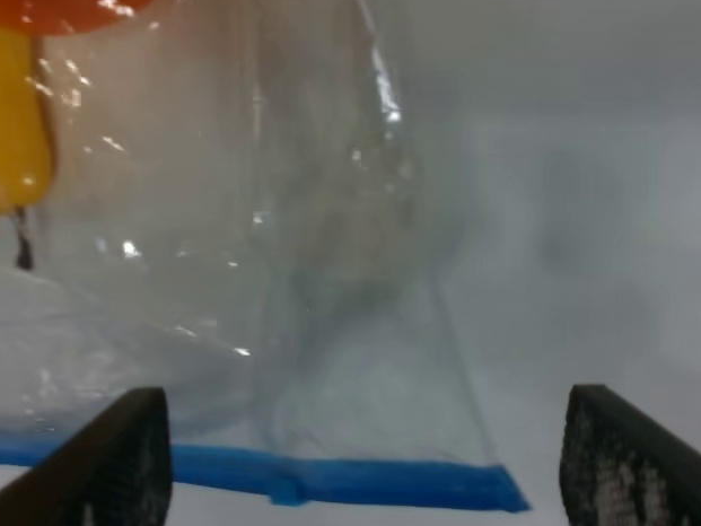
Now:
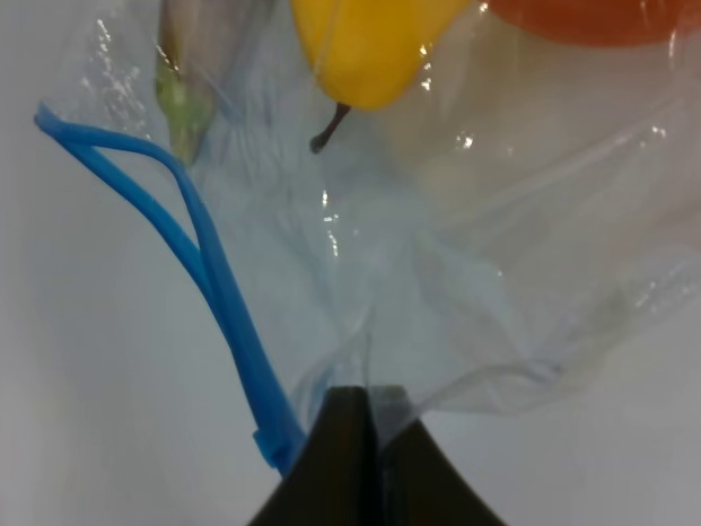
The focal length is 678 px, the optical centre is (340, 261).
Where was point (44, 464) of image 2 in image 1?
out of view
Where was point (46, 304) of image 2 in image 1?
out of view
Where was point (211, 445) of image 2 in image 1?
out of view
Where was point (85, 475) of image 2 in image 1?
out of view
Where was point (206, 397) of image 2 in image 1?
out of view
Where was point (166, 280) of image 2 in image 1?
out of view
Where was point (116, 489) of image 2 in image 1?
out of view
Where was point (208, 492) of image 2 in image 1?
out of view
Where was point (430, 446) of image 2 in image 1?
on the gripper
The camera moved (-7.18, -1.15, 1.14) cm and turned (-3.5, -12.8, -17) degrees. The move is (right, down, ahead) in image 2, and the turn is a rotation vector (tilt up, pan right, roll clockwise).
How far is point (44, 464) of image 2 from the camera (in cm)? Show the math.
Same point in image 1: out of view, so can't triangulate
Estimated depth: about 38.8 cm
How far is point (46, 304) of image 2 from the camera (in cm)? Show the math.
Same point in image 1: out of view, so can't triangulate
Estimated depth: about 37.9 cm
